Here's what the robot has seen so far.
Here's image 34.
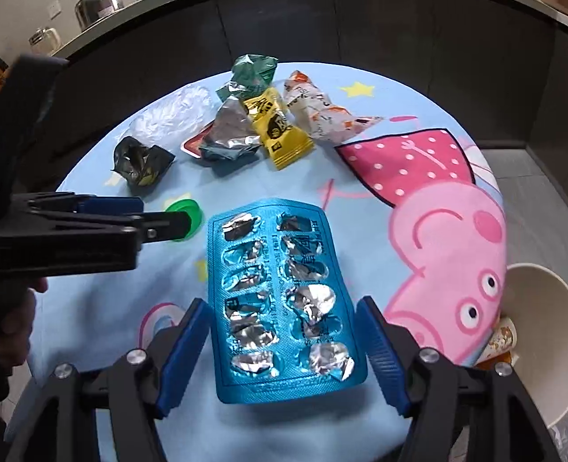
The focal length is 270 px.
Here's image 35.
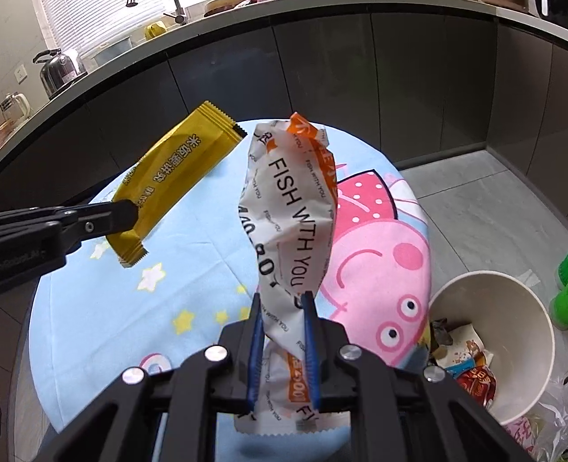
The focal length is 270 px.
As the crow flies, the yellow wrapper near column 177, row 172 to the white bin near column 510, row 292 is 0.40 m.
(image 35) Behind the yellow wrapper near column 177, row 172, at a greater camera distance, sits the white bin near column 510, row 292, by 0.11 m.
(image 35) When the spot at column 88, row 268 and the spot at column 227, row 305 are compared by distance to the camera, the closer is the spot at column 227, row 305.
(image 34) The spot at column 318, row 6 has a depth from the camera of 0.60 m.
